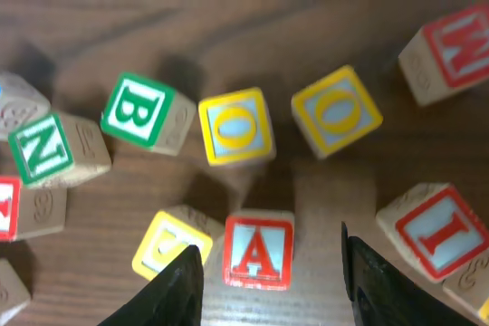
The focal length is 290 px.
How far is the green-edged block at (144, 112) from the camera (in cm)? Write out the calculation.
Real span ≈ 3.9 cm
Opposite edges: (110, 99), (187, 129)
Apparent span = √((187 − 110)² + (129 − 99)²) = 83 px
Depth = focal length × real span / apparent span = 290 × 3.9 / 83 = 13.6 cm
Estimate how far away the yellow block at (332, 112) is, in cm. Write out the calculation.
Real span ≈ 3.2 cm
Opposite edges: (302, 130), (367, 92)
Apparent span = √((367 − 302)² + (130 − 92)²) = 75 px
Depth = focal length × real span / apparent span = 290 × 3.2 / 75 = 12.4 cm
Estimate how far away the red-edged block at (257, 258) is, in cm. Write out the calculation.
Real span ≈ 3.0 cm
Opposite edges: (256, 288), (260, 217)
Apparent span = √((260 − 256)² + (288 − 217)²) = 71 px
Depth = focal length × real span / apparent span = 290 × 3.0 / 71 = 12.3 cm
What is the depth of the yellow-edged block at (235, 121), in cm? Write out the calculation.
Real span ≈ 3.1 cm
Opposite edges: (230, 93), (243, 162)
Apparent span = √((243 − 230)² + (162 − 93)²) = 70 px
Depth = focal length × real span / apparent span = 290 × 3.1 / 70 = 12.8 cm
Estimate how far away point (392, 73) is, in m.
0.155
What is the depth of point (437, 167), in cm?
14.9
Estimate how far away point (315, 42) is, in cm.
16.0
